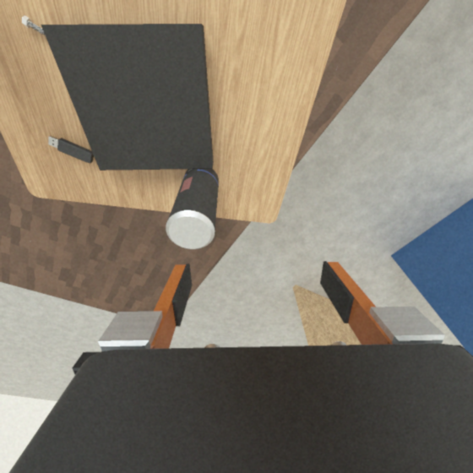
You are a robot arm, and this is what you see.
The end effector points straight at the box at pixel 138,92 after shifting 4.7 inches to the left and 4.5 inches up.
In the pointing direction, the distance still to close between the jaws and the box at pixel 138,92 is 7.8 inches.
Moving straight along its axis, the tool tip reaches the level of the plug at pixel 72,149 after 9.0 inches.
For alignment with the can at pixel 194,209, the direction of travel is left.
Along its own axes, the gripper should go toward the bolt at pixel 31,24 by 8.6 inches to the left and 6.8 inches up.
The fingertips will meet the point at 165,99 after a gripper-frame move of 3.6 inches to the left, 4.2 inches up and 7.8 inches forward.
To bring the tool in line with the plug at pixel 72,149, nudge it left.
Lining up the fingers on the point at 84,3 means moving them 6.4 inches to the left and 7.5 inches up.
